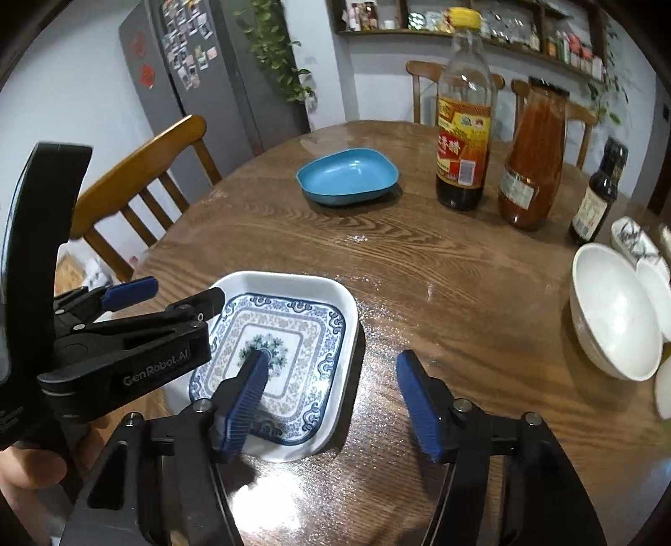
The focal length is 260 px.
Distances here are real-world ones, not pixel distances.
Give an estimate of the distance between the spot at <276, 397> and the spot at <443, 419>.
~5.3 inches
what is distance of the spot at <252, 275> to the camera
Around 9.2 inches.
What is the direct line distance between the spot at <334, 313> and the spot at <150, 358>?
Straight line: 5.9 inches.
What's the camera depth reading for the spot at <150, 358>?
Roughly 3.2 inches from the viewpoint.
